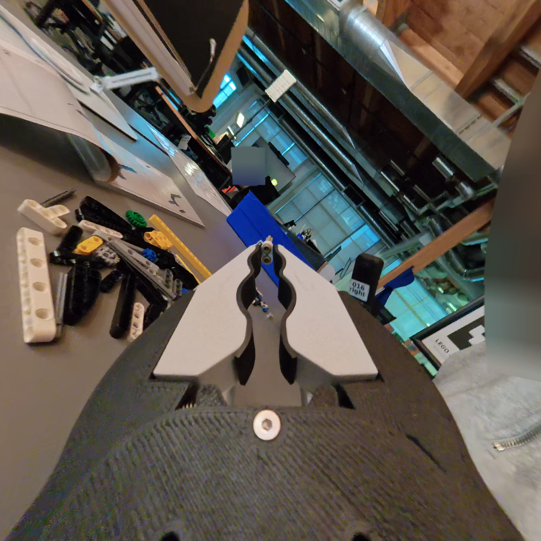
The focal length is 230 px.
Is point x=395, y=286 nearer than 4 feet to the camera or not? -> nope
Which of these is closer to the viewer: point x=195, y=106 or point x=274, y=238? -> point x=195, y=106
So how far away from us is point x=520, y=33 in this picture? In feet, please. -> 6.2
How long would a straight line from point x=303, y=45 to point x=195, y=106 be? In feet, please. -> 17.9
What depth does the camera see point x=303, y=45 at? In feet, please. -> 13.8
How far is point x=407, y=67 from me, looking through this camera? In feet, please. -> 7.5
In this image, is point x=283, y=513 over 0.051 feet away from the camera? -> yep
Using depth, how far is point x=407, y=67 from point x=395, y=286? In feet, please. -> 7.5
